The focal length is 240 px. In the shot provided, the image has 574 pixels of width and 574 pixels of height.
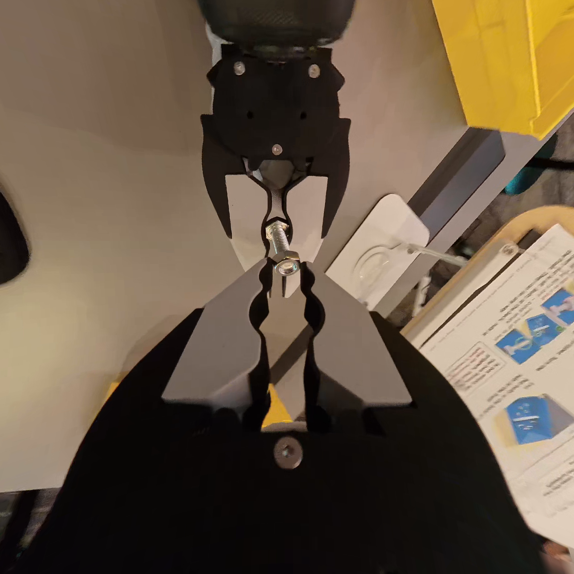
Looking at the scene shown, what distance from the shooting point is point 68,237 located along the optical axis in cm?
25.8

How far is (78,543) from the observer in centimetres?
3.8

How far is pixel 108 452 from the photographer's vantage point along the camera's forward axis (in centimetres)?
5.3

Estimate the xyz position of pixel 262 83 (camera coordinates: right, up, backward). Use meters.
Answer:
(-0.014, 0.111, -0.131)

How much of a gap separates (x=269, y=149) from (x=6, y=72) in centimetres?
23.1

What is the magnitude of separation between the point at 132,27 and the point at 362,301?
461 millimetres

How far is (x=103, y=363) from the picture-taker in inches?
13.70

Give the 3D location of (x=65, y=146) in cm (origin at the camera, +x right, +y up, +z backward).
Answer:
(-20.4, 12.9, -22.2)

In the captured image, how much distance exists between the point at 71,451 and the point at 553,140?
2.395 m

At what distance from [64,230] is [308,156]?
0.270m

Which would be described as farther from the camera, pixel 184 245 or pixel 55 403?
pixel 55 403

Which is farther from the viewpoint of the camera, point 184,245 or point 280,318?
point 280,318

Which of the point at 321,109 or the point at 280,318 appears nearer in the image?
the point at 321,109

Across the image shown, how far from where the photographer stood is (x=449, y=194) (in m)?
0.430

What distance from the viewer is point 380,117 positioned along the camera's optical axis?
1.033 ft

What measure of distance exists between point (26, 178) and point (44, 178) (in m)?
0.014

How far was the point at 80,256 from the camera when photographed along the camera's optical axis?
0.271m

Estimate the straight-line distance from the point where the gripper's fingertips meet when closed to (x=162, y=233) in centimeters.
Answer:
20.9

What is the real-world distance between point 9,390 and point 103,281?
204 mm

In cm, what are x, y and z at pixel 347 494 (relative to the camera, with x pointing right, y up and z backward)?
(1.1, -3.8, -4.4)

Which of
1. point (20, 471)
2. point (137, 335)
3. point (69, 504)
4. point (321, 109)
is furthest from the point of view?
point (20, 471)

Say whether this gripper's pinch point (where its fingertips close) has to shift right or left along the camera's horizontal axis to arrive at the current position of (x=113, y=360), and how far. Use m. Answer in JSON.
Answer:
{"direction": "left", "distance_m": 0.253}

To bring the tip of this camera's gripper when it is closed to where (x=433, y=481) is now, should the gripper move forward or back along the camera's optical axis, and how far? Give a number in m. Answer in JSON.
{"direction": "back", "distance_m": 0.107}

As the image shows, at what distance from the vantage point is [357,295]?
0.468 m

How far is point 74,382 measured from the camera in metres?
0.345

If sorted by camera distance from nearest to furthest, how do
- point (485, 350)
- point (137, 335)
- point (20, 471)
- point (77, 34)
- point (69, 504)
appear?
point (69, 504)
point (77, 34)
point (485, 350)
point (137, 335)
point (20, 471)

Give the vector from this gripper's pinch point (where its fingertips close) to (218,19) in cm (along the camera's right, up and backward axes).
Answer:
(-1.9, 5.8, 8.7)
